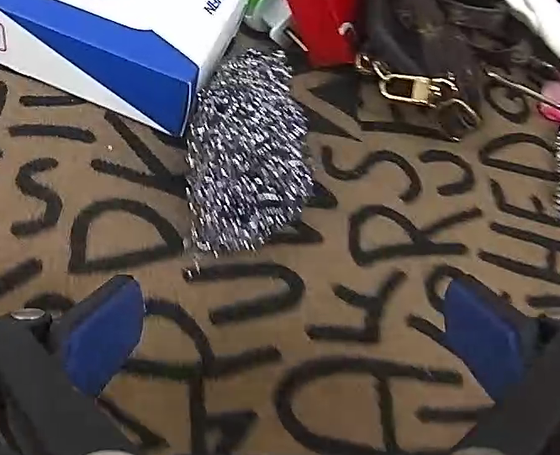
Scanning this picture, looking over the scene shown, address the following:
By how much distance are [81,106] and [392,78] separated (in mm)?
132

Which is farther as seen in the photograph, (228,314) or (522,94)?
(522,94)

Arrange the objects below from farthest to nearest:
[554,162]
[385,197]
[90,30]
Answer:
[554,162], [385,197], [90,30]

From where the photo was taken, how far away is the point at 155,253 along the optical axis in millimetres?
211

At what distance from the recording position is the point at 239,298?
211 millimetres

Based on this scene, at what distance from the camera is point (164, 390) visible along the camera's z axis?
184 millimetres

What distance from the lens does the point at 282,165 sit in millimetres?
216

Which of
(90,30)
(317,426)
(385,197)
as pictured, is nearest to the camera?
(317,426)

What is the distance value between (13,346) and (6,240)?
118 millimetres

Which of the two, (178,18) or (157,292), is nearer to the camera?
(157,292)

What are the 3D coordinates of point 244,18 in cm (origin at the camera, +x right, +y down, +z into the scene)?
(-1.7, -9.6, 27.8)

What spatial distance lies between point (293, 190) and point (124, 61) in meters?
0.08

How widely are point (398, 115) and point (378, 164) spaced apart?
0.110ft

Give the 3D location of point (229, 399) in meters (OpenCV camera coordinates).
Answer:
(-0.015, 0.053, 0.189)

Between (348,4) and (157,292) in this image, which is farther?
(348,4)

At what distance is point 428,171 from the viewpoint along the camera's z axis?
0.27 meters

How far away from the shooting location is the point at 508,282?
246 mm

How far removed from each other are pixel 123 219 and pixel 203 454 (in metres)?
0.09

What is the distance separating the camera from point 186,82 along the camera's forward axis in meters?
0.21

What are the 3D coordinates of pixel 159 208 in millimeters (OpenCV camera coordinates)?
(-43, -6, 222)

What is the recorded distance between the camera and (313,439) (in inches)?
7.39

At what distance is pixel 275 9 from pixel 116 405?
186 mm

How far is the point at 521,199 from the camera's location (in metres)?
0.28
